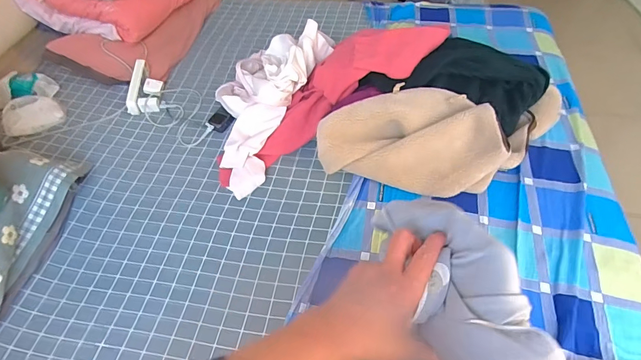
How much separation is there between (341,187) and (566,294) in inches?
22.73

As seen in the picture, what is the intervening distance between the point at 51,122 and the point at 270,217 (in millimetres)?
870

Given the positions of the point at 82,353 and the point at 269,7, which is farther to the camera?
the point at 269,7

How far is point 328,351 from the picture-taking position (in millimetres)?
293

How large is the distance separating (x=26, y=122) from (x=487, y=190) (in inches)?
57.48

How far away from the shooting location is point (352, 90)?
109.8 centimetres

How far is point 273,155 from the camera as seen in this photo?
3.579 feet

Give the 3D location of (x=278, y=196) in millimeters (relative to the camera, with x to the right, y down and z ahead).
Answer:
(-118, 46, 1026)

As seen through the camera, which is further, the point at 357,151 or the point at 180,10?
the point at 180,10

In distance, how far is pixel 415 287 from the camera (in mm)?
313

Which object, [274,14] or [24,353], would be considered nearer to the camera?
[24,353]

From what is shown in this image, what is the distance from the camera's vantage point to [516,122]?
1018mm

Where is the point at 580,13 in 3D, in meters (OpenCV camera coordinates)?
(1.441, -0.922, 2.039)

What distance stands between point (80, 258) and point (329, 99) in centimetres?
79.0

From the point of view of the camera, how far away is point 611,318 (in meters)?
0.785

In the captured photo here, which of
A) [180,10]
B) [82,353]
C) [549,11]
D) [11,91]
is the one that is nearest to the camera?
[82,353]

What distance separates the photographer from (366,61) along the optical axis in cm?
104.2

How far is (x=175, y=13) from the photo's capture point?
1533 millimetres

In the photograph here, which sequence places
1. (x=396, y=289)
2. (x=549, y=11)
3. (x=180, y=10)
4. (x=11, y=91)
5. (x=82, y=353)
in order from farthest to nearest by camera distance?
(x=549, y=11), (x=180, y=10), (x=11, y=91), (x=82, y=353), (x=396, y=289)

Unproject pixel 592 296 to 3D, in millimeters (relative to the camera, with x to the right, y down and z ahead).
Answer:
(600, 257, 811)

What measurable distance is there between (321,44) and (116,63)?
2.516 ft

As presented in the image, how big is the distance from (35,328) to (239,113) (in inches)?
29.33

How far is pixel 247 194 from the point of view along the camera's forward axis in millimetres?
1021
